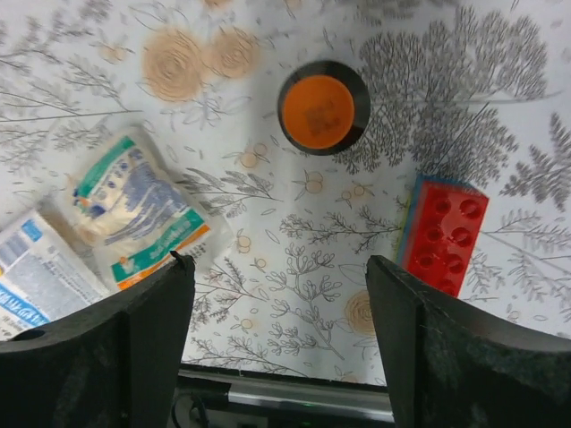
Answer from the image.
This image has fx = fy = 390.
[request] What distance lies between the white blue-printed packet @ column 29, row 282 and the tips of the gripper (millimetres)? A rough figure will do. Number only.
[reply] 252
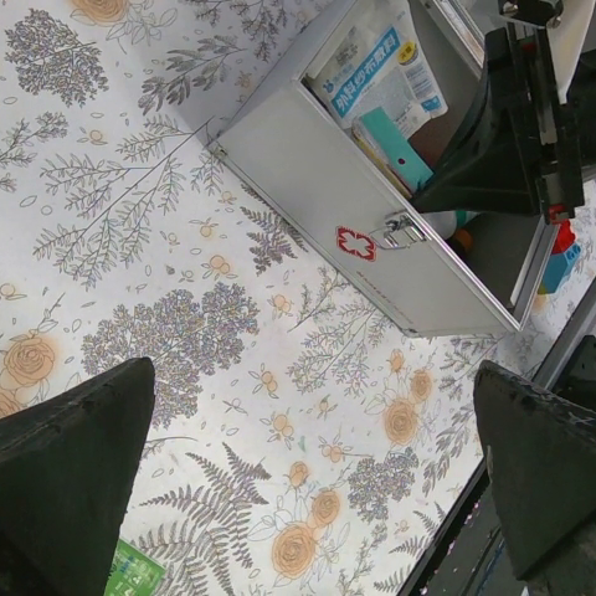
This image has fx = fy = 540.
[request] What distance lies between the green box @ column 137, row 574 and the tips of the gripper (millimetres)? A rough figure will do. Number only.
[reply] 256
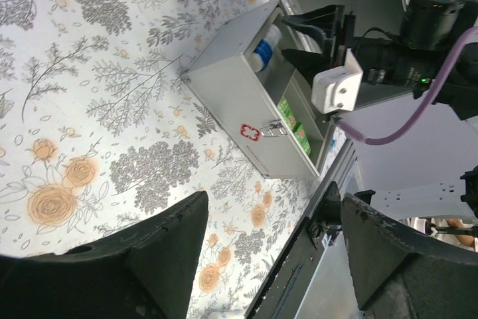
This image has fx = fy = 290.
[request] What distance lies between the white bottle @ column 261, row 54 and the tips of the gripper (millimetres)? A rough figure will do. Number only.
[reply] 297
